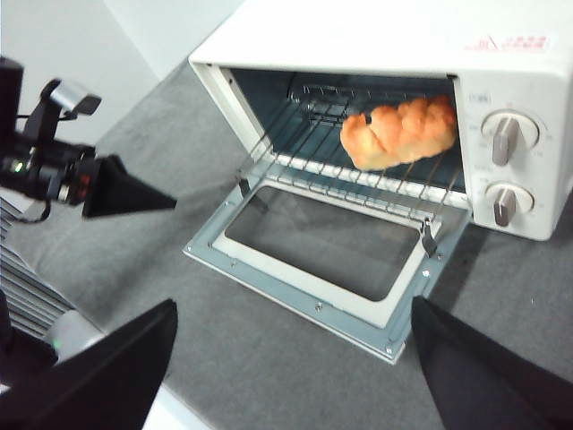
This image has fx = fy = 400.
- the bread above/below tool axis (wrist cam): Up: 0.009 m.
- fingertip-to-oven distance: 0.358 m.
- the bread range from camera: 0.363 m.
